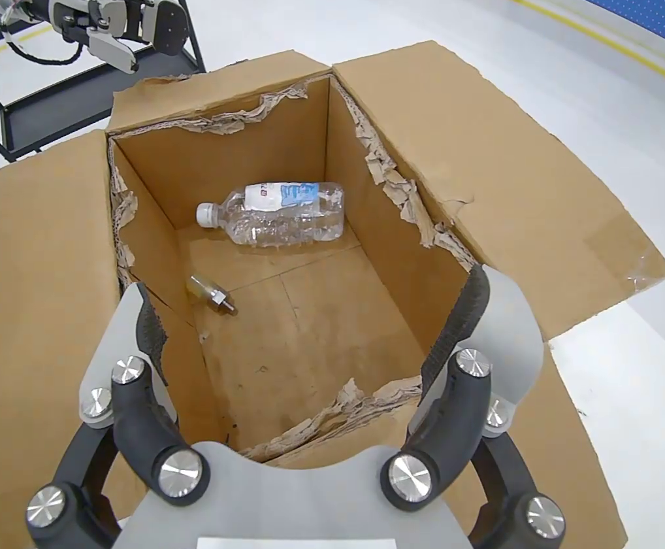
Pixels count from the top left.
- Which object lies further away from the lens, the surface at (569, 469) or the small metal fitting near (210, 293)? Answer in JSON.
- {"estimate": "small metal fitting near (210, 293)"}
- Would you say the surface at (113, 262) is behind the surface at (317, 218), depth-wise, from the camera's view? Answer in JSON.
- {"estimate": false}
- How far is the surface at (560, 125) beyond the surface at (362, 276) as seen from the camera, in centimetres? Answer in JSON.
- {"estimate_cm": 113.9}
